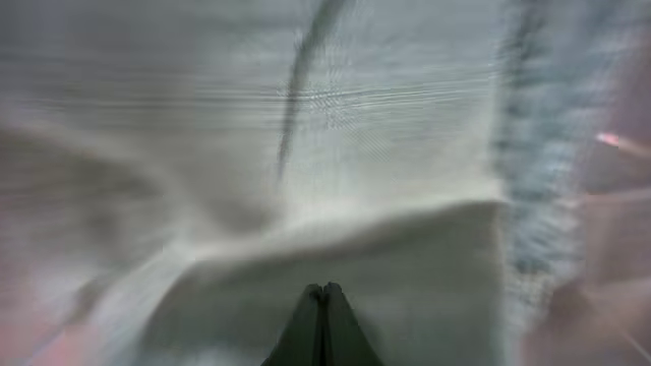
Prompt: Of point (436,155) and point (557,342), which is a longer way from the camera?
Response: point (557,342)

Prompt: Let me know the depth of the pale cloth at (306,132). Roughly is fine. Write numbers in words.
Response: seventeen centimetres

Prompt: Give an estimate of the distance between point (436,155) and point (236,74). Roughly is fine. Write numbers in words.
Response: eleven centimetres

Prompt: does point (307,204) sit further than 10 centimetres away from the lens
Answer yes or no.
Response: yes

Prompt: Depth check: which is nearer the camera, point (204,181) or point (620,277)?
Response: point (204,181)

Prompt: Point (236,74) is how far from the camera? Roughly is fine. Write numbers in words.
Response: sixteen centimetres

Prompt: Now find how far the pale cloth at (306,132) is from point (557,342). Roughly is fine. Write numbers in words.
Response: twenty-four centimetres

